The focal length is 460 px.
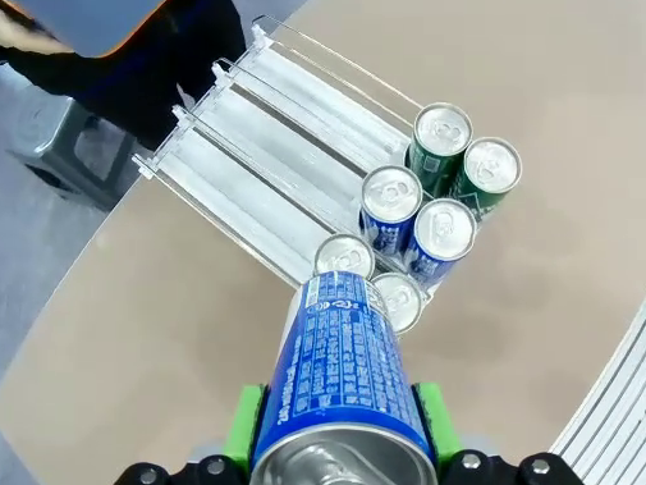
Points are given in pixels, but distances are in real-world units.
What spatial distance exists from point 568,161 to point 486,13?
0.795 feet

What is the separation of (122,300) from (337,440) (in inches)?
19.62

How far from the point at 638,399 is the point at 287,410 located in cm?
69.3

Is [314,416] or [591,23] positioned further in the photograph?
[591,23]

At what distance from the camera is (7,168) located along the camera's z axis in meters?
1.638

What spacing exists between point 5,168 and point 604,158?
6.817ft

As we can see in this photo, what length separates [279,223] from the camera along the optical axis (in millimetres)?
525

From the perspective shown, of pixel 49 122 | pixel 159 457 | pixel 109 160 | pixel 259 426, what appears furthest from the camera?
pixel 109 160

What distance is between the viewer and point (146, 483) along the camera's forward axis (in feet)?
0.305

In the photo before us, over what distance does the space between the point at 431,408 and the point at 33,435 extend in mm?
611

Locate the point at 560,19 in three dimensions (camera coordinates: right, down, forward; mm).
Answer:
(343, -331, 557)

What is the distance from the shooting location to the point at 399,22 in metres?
0.574

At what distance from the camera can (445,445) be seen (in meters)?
0.108

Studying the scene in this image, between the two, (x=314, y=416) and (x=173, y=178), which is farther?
(x=173, y=178)

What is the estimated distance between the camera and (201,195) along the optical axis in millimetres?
543

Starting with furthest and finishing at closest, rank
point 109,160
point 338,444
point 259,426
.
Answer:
point 109,160 > point 259,426 > point 338,444

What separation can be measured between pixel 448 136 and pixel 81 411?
0.533 m

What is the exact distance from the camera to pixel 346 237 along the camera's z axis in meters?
0.392

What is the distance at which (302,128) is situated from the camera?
1.803 feet

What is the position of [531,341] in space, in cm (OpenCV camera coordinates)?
(23.4, 11.0, 47.2)

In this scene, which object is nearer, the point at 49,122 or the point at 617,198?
the point at 617,198

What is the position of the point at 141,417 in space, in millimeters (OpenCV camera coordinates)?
(-221, 208, 496)

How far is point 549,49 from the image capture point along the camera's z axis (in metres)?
0.547
